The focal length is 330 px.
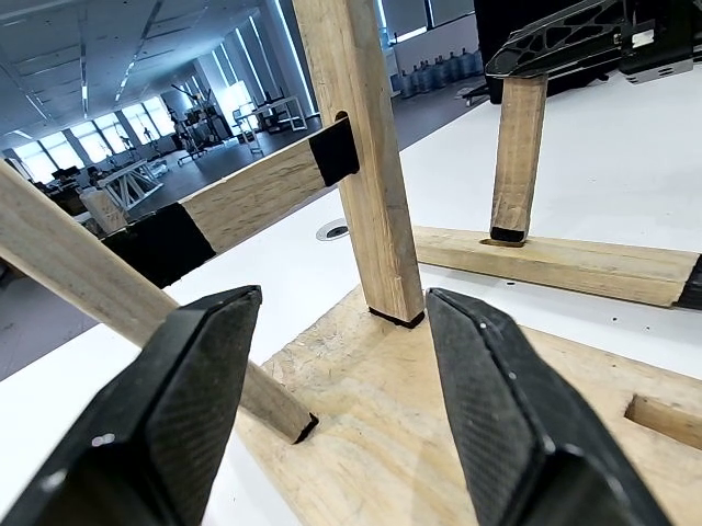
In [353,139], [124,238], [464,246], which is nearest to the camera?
[124,238]

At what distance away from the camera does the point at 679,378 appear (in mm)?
129

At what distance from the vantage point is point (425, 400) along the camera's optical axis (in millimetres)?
158

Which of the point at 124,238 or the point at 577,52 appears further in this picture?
the point at 577,52

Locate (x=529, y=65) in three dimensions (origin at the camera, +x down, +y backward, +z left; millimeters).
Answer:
(-130, -201, -108)

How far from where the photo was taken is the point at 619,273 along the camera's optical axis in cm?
19.4

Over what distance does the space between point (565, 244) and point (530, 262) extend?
0.029 meters

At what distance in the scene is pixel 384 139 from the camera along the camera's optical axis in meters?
0.161

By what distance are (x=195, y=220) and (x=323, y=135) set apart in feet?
0.228

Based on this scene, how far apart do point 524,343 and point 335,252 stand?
1.032ft

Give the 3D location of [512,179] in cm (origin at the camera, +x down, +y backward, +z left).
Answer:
(-7.1, -23.2, -11.3)

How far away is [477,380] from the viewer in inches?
2.57

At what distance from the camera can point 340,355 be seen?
0.657 feet

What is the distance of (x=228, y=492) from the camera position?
0.580 feet

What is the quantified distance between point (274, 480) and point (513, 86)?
0.267 meters

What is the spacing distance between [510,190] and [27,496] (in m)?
0.265

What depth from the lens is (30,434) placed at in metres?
0.271

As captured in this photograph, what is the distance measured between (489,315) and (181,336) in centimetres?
6.4

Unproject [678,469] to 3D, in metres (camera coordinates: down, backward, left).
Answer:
(0.062, -0.107, -0.108)

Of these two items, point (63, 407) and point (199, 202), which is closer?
point (199, 202)

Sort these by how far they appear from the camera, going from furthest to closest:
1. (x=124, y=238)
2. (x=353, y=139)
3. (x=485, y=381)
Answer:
1. (x=353, y=139)
2. (x=124, y=238)
3. (x=485, y=381)

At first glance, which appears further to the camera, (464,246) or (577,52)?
(464,246)

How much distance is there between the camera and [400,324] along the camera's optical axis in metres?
0.206
